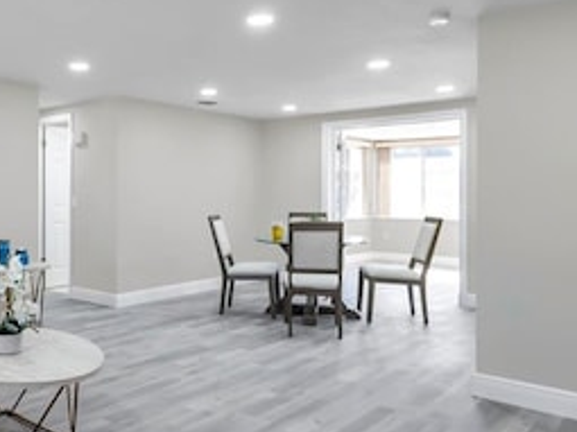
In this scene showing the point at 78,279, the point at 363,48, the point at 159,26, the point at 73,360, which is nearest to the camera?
the point at 73,360

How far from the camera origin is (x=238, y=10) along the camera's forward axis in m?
3.41

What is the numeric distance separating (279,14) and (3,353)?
2520mm

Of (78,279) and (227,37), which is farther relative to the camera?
(78,279)

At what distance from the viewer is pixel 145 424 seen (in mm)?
3031

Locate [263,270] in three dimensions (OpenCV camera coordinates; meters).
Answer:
(-0.32, 0.55, 6.00)

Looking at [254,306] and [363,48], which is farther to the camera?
[254,306]

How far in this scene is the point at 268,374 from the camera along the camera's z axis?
4.11 metres

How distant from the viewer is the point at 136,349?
4449 mm

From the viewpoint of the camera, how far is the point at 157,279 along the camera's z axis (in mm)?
6628

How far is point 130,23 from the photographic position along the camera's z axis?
3504 millimetres

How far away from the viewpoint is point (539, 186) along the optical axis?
378 centimetres

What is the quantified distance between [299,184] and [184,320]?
3170 millimetres

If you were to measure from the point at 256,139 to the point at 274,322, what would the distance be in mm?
3319

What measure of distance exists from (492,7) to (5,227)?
4.31 m

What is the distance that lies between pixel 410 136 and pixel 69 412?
368 inches

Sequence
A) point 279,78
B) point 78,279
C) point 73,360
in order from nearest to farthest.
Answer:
point 73,360
point 279,78
point 78,279

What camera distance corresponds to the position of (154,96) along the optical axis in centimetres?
609

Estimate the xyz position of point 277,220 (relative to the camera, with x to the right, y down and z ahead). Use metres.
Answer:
(-0.26, 0.05, 8.36)

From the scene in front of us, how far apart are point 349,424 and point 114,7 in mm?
2719

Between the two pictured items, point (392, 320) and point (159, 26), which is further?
point (392, 320)

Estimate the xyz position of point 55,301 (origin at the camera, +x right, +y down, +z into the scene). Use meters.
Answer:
(-2.68, 0.99, 6.13)

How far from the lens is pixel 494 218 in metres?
3.89
